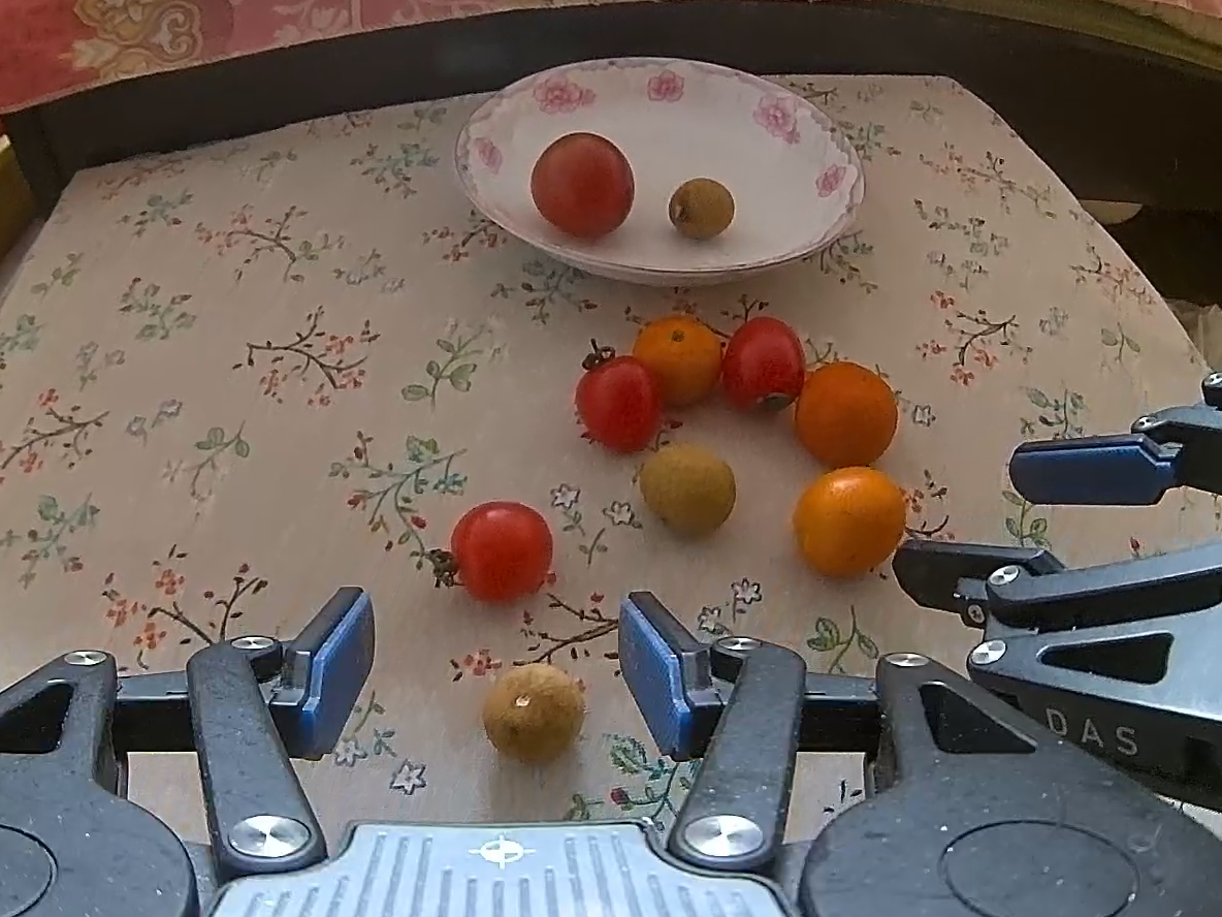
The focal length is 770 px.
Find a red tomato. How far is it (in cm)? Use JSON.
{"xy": [582, 184], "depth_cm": 29.3}
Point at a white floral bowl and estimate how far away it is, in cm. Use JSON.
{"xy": [802, 104], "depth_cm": 33.1}
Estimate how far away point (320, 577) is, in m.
0.230
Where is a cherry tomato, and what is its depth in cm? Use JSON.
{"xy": [503, 548], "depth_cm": 20.9}
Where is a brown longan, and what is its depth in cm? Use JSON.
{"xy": [699, 208], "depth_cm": 30.5}
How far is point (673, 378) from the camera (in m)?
0.253
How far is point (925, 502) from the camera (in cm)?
23.1
